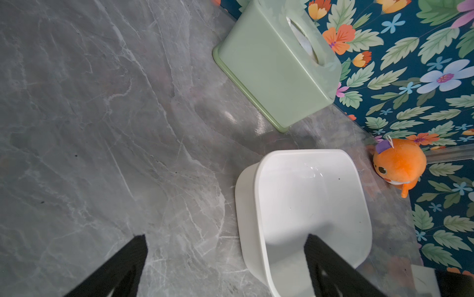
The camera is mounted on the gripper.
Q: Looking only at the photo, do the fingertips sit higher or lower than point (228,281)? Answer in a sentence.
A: In the photo, the fingertips appear higher than point (228,281).
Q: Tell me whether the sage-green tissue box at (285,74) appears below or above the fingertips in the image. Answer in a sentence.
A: The sage-green tissue box at (285,74) appears above the fingertips in the image.
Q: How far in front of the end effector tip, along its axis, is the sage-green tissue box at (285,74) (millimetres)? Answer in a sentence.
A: Measured along the approach axis, the fingertips are short of the sage-green tissue box at (285,74) by 197 millimetres.
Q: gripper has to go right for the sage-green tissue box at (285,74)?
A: yep
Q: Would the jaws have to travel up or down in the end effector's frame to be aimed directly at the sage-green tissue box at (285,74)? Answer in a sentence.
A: In the tool frame, pointing straight at the sage-green tissue box at (285,74) requires the gripper to move up.
